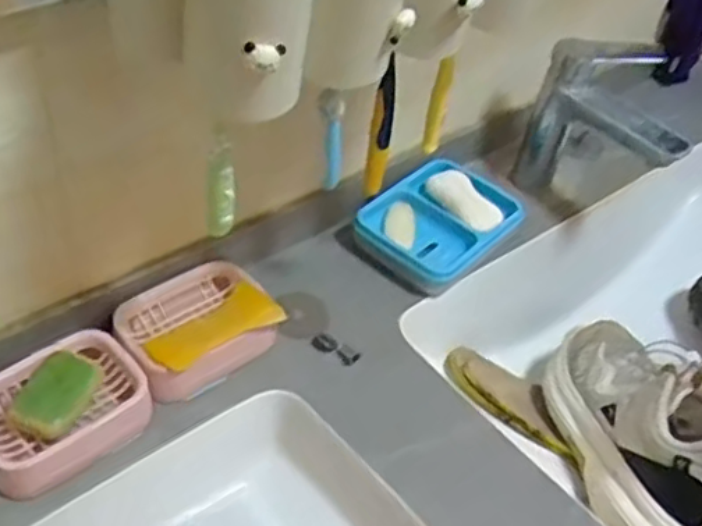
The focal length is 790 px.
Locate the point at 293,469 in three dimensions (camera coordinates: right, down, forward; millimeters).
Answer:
(-48, 171, 654)

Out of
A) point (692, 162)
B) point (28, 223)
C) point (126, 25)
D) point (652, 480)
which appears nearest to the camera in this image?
point (126, 25)

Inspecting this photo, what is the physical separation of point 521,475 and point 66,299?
0.381 metres

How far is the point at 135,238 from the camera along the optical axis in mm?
648

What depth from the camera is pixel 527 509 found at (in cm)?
59.3

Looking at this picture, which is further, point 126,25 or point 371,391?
point 371,391

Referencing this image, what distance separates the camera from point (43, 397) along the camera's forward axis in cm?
58.4

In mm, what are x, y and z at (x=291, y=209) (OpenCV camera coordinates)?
(-55, -49, 728)

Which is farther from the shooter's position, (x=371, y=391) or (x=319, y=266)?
(x=319, y=266)

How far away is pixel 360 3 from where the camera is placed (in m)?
0.459

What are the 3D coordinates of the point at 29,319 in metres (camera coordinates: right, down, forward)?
(-0.251, 0.044, 0.610)

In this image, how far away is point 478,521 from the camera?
577 mm

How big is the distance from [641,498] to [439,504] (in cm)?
16.8

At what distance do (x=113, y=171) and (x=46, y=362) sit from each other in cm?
15.5

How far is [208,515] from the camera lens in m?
0.630

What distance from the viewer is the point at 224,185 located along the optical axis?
20.10 inches

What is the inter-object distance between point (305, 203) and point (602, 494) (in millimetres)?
353

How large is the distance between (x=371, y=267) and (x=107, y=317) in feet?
0.823

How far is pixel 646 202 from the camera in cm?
105.4

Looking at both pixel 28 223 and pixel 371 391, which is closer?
pixel 28 223

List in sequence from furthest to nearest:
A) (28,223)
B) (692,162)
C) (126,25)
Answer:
(692,162)
(28,223)
(126,25)

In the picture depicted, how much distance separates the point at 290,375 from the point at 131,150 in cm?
22.1

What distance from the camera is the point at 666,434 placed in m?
0.633
